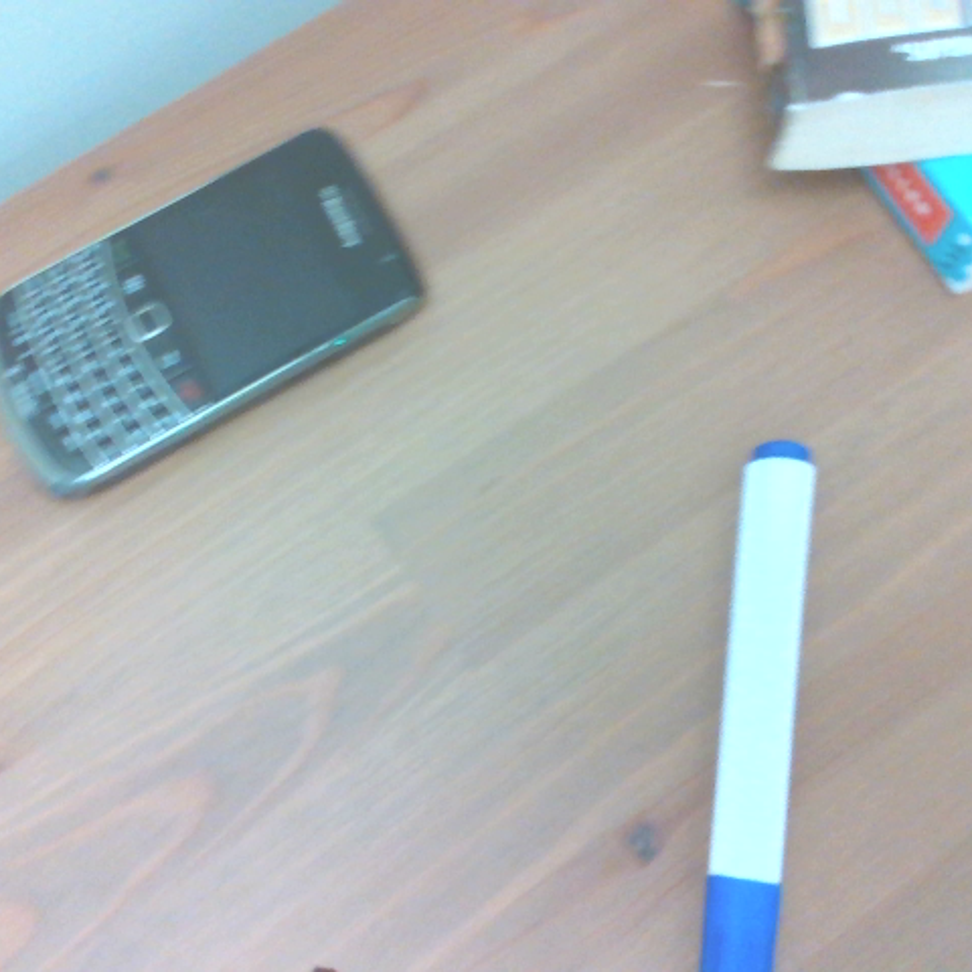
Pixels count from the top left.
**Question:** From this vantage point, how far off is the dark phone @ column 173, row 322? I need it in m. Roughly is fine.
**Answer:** 0.30 m from the camera.

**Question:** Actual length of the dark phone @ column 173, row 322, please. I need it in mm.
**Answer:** Roughly 104 mm at its longest.

